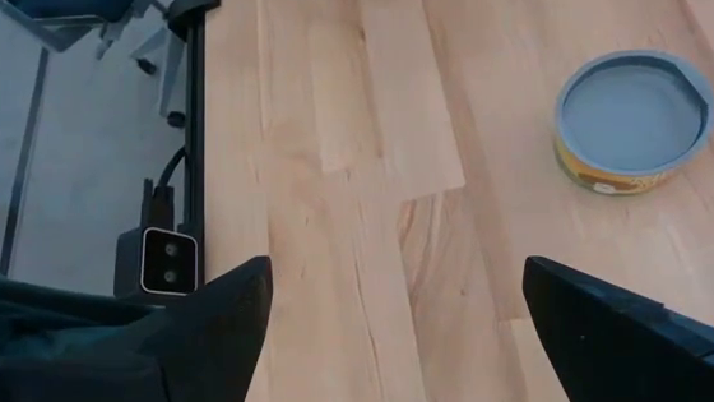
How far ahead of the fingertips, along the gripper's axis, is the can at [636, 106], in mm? 104 mm
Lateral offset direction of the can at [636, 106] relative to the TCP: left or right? right
